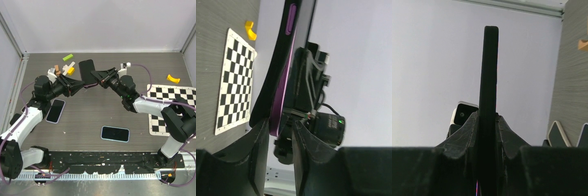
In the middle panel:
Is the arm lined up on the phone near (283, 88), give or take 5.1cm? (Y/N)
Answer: Y
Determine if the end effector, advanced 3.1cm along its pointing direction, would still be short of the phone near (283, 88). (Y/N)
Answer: N
